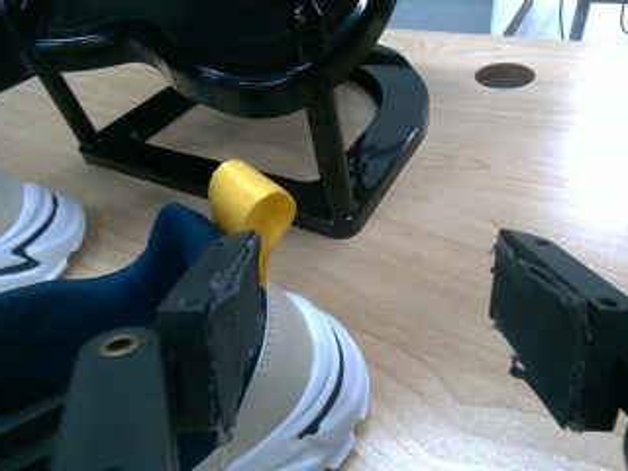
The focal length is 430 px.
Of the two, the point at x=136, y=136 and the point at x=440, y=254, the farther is the point at x=136, y=136.
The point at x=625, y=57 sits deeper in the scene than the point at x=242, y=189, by 248 mm.
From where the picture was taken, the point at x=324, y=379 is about 154 mm away.
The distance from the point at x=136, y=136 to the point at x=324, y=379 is 305 mm.
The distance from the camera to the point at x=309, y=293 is 231 mm.
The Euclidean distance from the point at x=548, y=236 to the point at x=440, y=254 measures 60 mm.
